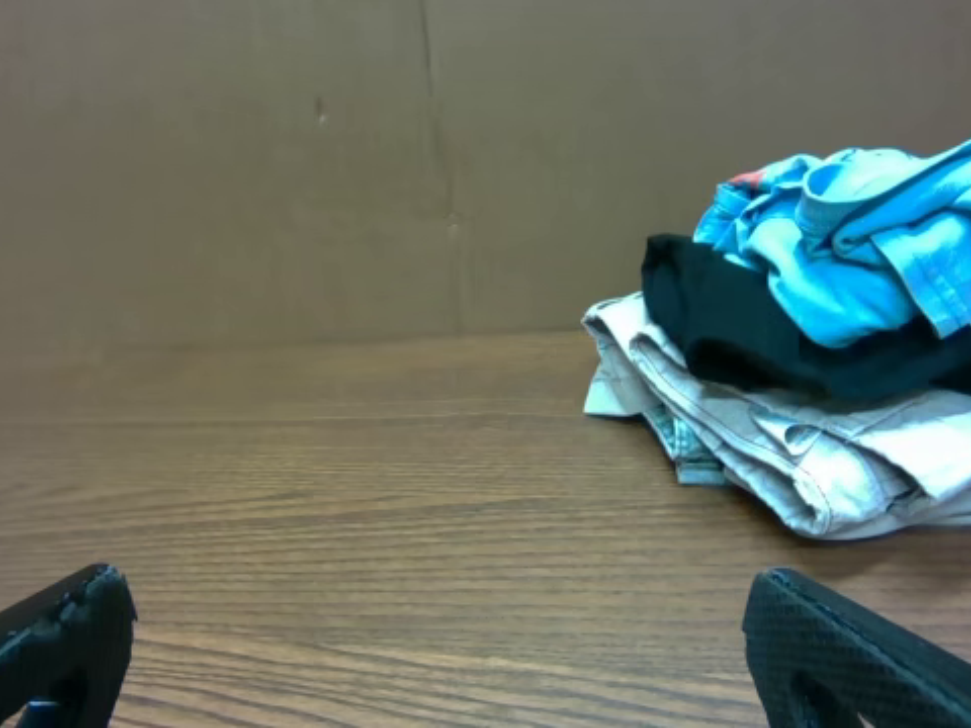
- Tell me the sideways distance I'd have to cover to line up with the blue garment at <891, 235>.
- The off-center distance of the blue garment at <891, 235> from the gripper centerline is 21 centimeters right.
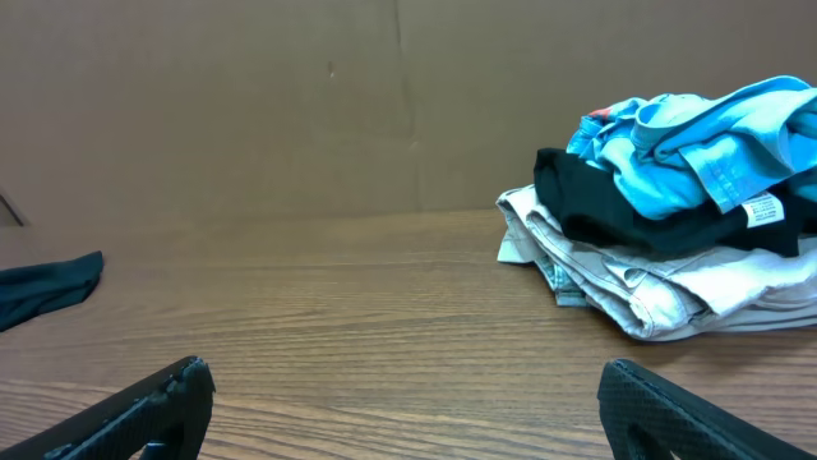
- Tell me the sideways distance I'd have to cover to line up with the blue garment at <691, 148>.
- The off-center distance of the blue garment at <691, 148> from the gripper centerline is 21 centimeters right.
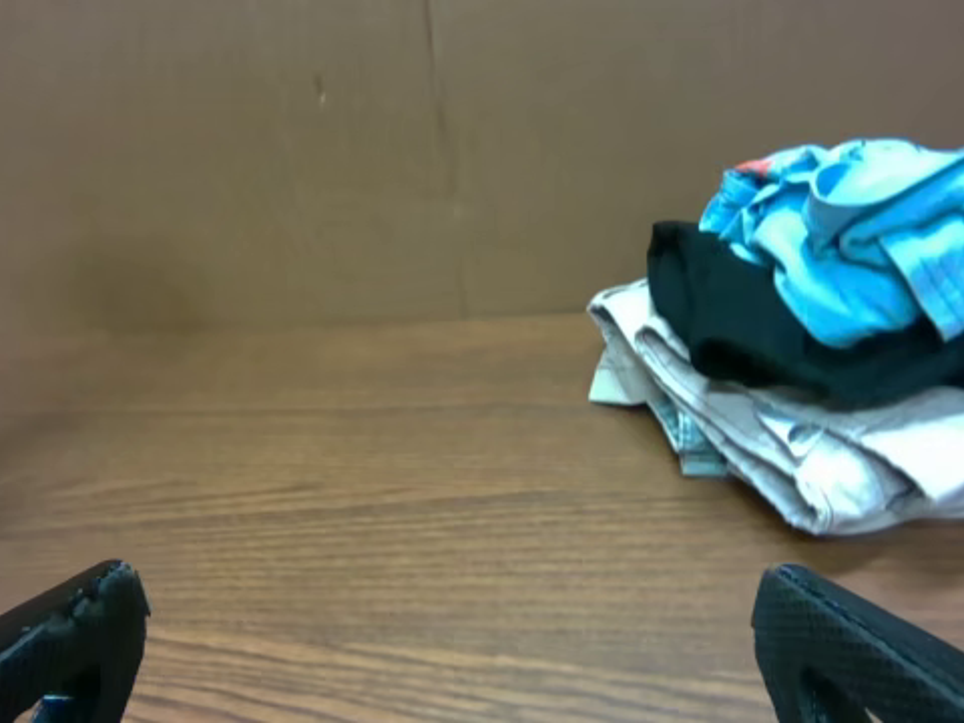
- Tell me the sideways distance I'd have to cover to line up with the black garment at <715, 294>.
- The off-center distance of the black garment at <715, 294> from the gripper centerline is 15 centimeters right.
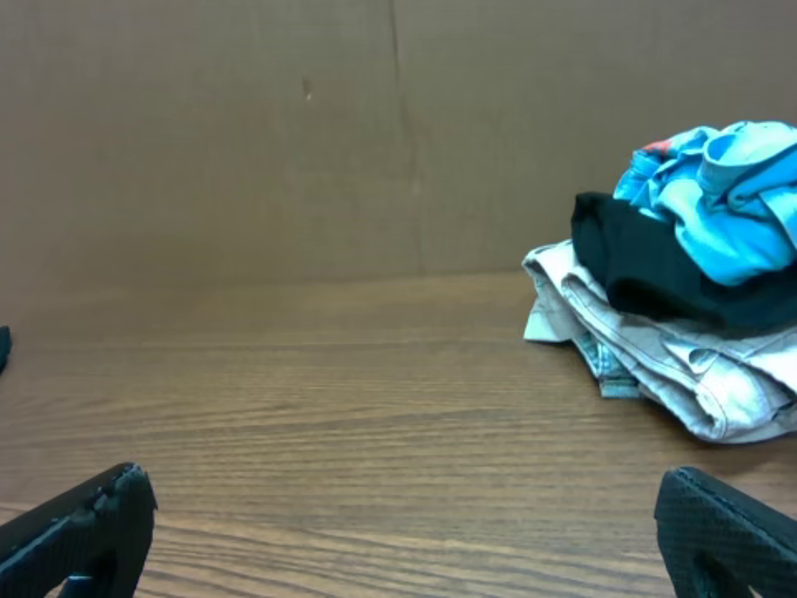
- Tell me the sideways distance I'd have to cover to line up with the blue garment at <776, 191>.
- The off-center distance of the blue garment at <776, 191> from the gripper centerline is 21 centimeters right.
